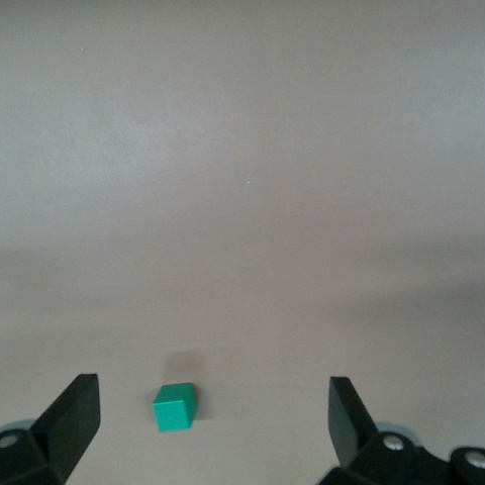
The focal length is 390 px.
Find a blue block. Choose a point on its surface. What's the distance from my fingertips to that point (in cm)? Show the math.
Where the fingertips would meet: at (218, 386), depth ≈ 16.4 cm
Blue block: at (175, 403), depth ≈ 58.1 cm
Forward = object depth - fingertip depth = 58.1 - 16.4 = 41.7 cm
Right of the fingertips ≈ -9.2 cm
Down from the fingertips ≈ 17.8 cm
Total distance = √(forward² + right² + down²) = √(41.7² + (-9.2)² + 17.8²) = 46.3 cm
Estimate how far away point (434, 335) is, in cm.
56.7
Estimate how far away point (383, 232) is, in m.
0.55
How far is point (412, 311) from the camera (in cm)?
56.2
